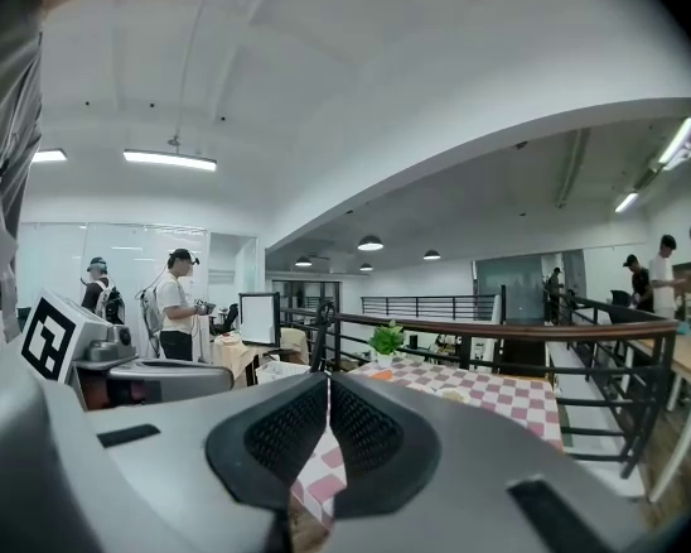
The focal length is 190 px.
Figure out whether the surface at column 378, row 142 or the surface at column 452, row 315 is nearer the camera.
the surface at column 378, row 142
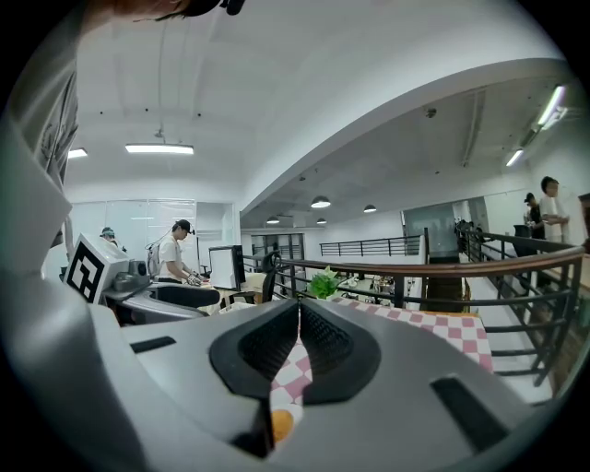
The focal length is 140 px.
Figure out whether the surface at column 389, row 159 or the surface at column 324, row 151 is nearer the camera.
the surface at column 324, row 151
